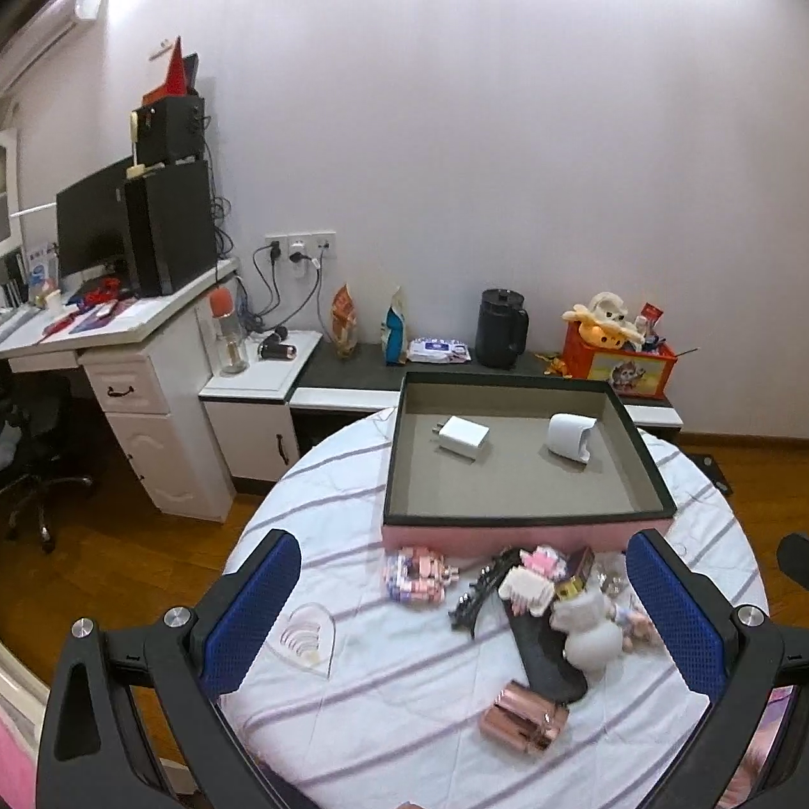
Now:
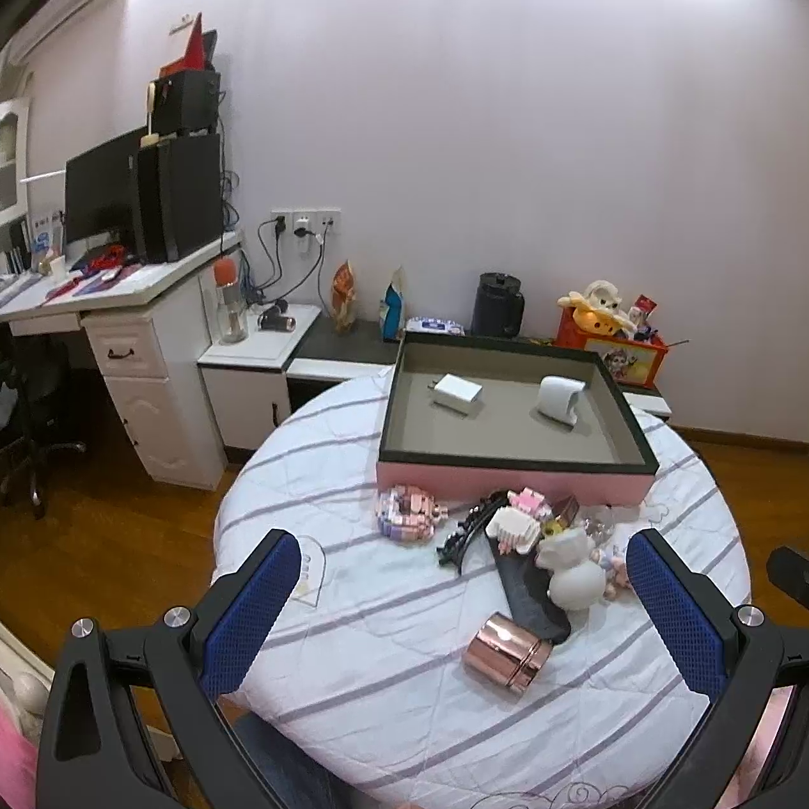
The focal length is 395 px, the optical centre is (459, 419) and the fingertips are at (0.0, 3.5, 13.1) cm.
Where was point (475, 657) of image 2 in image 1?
[491, 725]
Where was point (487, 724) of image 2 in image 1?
[504, 785]
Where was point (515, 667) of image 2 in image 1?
[532, 733]
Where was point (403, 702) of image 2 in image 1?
[420, 768]
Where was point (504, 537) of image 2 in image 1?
[517, 600]
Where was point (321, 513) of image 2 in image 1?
[328, 579]
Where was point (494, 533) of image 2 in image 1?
[507, 595]
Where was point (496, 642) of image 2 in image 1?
[512, 709]
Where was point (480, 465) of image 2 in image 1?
[490, 524]
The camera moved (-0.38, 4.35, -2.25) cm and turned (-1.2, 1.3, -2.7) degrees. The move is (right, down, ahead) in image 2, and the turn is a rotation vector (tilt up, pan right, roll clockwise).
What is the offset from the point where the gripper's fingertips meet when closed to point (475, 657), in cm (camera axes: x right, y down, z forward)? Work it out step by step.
Same point in image 1: (491, 725)
Lens distortion: too large to triangulate
Depth by eye: about 24.2 cm
Right of the camera: about 1.1 cm
Down from the camera: about 16.9 cm
From the fingertips = (right, down, depth) - fingertips = (1.1, 16.9, 24.2) - (0.0, 3.5, 13.1) = (1.1, 13.4, 11.1) cm
Between the fingers? no
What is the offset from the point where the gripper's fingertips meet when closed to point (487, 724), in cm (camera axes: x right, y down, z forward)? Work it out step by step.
Same point in image 1: (504, 785)
Lens distortion: too large to triangulate
Depth by eye: about 21.8 cm
Right of the camera: about 2.0 cm
Down from the camera: about 21.7 cm
From the fingertips = (right, down, depth) - fingertips = (2.0, 21.7, 21.8) - (0.0, 3.5, 13.1) = (2.0, 18.2, 8.7) cm
Between the fingers? no
